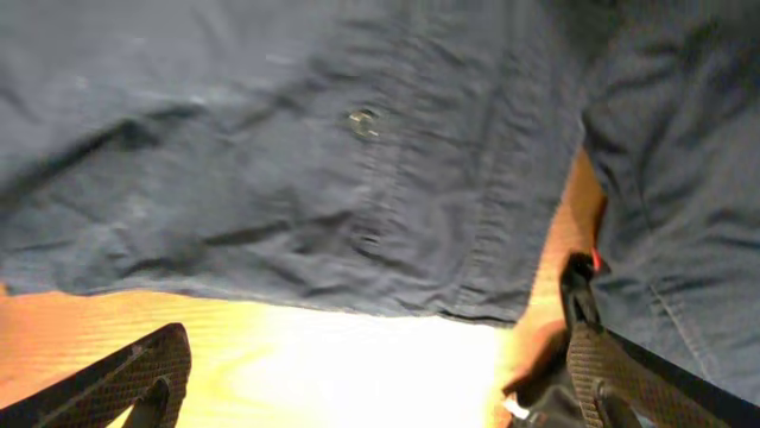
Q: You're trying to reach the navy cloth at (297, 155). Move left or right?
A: Left
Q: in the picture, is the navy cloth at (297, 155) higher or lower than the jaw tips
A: Higher
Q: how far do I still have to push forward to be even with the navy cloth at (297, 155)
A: Approximately 15.7 centimetres
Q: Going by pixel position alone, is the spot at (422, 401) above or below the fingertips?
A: Below
